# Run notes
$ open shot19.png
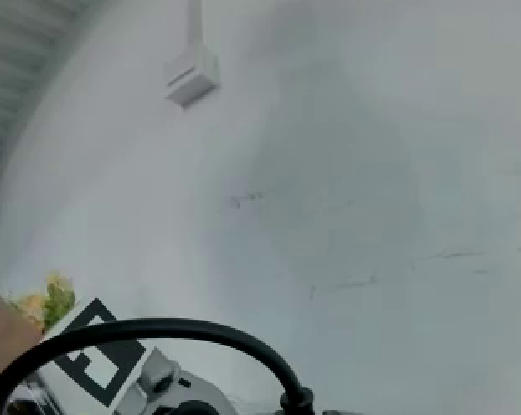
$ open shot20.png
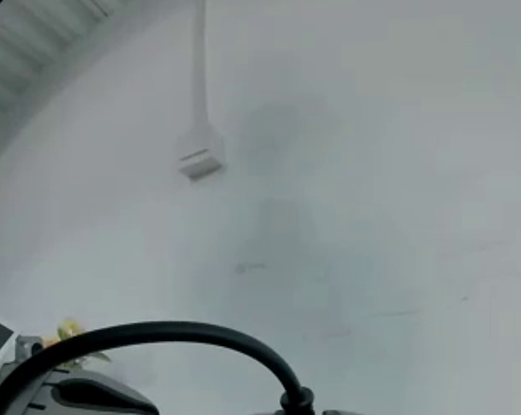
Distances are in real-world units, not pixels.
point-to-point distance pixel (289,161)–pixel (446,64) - 46.4 cm
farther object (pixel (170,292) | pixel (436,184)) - Pixel (170,292)
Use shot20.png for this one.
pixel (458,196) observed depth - 40.3 cm
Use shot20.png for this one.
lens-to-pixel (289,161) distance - 53.8 cm
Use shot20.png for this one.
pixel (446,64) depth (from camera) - 51.3 cm
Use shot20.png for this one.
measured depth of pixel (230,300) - 47.7 cm
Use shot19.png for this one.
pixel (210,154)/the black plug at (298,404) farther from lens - Pixel (210,154)
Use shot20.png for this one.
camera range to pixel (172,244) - 56.7 cm
